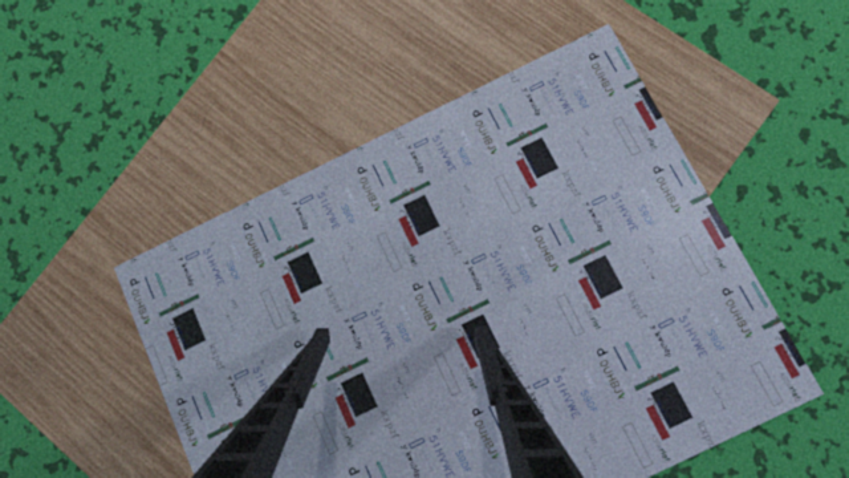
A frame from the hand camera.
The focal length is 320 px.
Based on this wrist cam shot, is the sheet of paper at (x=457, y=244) left of where the TCP is now?
Options: Yes | No
Answer: No
The spot at (x=130, y=4) — how much sideways and how much up or down to line up?
Options: right by 16.0 centimetres, up by 15.7 centimetres | left by 16.0 centimetres, down by 15.7 centimetres | left by 16.0 centimetres, up by 15.7 centimetres | right by 16.0 centimetres, down by 15.7 centimetres
Answer: left by 16.0 centimetres, up by 15.7 centimetres
Measure how far the spot at (x=350, y=98) is from the gripper's fingertips.
Options: 12.7 centimetres | 33.5 centimetres | 7.8 centimetres | 20.6 centimetres
Answer: 12.7 centimetres
left or right to line up w/ the spot at (x=713, y=239)?
Options: right | left
Answer: right
How far must the end effector move forward until its tips are level with the sheet of paper?
Options: 2.9 centimetres | 4.7 centimetres | 7.8 centimetres | 12.9 centimetres
Answer: 2.9 centimetres
